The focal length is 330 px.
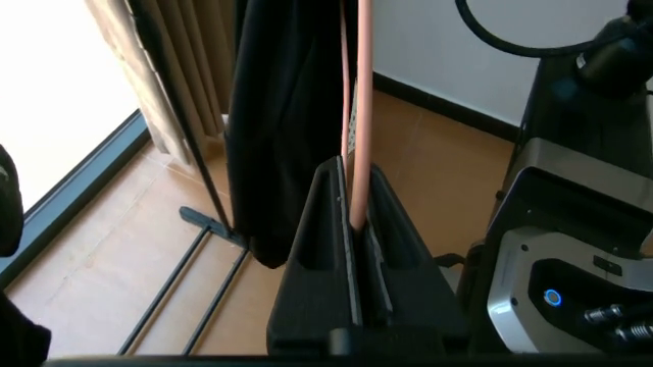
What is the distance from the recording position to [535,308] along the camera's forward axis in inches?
11.89

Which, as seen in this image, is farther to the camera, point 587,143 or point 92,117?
point 92,117

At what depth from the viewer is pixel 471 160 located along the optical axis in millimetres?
1457

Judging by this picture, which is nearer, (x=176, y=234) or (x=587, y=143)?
(x=587, y=143)

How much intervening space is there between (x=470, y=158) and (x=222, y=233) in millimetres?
1095

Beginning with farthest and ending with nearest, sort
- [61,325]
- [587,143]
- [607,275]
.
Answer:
[61,325] → [587,143] → [607,275]

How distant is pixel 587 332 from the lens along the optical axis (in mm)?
304

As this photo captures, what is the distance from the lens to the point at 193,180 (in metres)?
1.314

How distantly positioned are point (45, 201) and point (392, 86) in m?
1.471

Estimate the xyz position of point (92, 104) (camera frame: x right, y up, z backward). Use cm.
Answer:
(-85.8, 31.0, -123.2)

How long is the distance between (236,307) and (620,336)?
39.12 inches

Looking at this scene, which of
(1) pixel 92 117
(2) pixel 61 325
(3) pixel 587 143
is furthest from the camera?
(1) pixel 92 117

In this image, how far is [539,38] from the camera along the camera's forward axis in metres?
1.161

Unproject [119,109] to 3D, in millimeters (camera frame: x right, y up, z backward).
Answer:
(-822, 316, -1344)

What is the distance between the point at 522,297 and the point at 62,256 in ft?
4.439

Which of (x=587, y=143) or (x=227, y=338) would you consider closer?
(x=587, y=143)

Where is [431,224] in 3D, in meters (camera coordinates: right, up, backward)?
(0.425, -0.148, -1.277)

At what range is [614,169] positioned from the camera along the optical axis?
372 mm

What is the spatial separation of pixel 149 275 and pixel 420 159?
3.758ft

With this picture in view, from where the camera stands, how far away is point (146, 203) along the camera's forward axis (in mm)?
1248

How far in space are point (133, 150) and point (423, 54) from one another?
1.264 meters

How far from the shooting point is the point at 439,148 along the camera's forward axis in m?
1.482

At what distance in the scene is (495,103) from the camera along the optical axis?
1.418 meters
